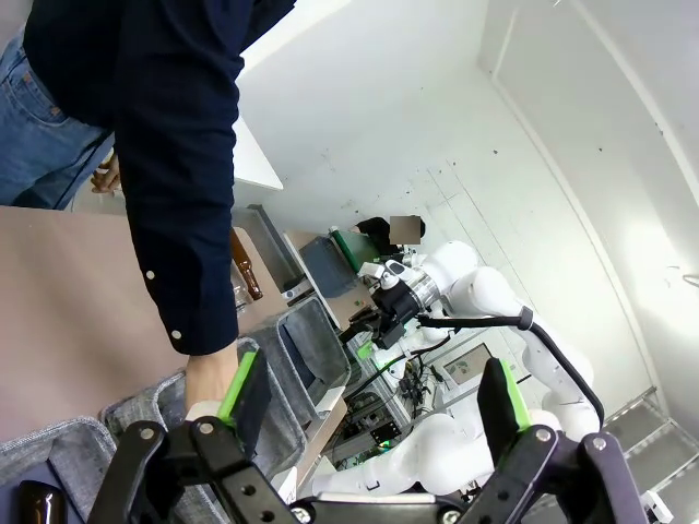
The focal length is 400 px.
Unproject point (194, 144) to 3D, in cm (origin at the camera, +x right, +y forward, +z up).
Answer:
(-12.8, 32.2, 11.1)

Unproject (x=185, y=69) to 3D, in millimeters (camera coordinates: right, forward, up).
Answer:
(-135, 296, 175)

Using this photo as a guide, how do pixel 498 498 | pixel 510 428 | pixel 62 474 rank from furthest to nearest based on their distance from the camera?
pixel 62 474
pixel 510 428
pixel 498 498

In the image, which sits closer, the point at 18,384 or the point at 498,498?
the point at 498,498

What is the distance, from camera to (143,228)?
335 mm

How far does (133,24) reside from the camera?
0.896 ft

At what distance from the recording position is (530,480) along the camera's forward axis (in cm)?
7.2

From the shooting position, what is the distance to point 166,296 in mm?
366

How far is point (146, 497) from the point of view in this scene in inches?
2.92

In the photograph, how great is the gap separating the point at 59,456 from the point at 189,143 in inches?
12.88

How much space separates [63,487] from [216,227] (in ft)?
1.022

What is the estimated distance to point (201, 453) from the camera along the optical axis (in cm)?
8.6

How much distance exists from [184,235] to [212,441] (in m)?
0.283

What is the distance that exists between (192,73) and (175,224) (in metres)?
0.137

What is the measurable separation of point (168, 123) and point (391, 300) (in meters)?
0.574

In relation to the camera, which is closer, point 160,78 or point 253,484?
point 253,484

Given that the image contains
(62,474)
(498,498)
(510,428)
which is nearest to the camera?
(498,498)

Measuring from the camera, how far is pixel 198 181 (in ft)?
1.095

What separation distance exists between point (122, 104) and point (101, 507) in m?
0.335

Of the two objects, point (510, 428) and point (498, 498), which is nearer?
point (498, 498)

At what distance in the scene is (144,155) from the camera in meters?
0.315

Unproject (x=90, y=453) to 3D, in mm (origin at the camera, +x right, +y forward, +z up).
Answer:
(-238, 295, -174)

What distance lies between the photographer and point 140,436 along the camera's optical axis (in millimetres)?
87
